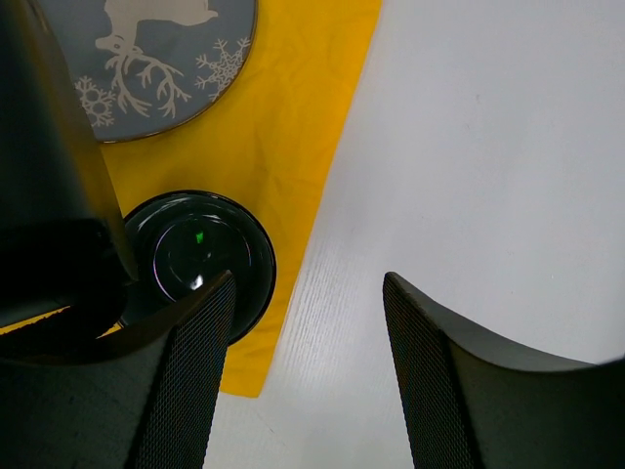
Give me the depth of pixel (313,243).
30.8 centimetres
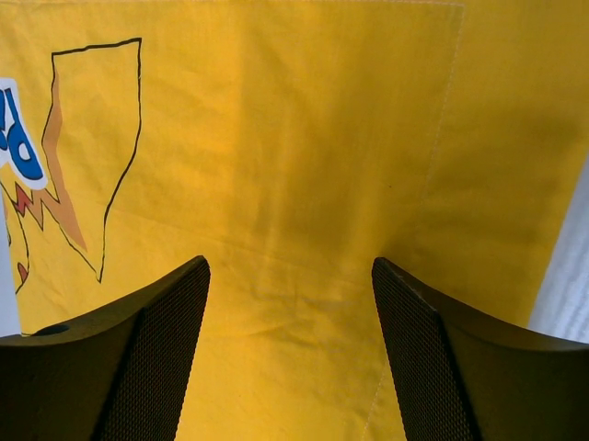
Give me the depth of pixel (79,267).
25.9 centimetres
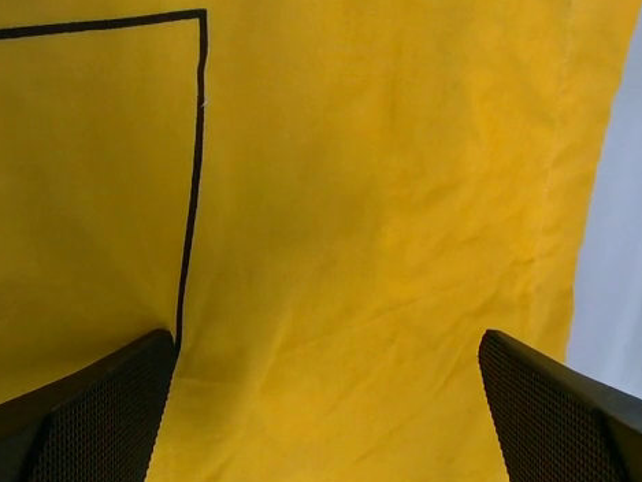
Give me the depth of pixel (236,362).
15.6 centimetres
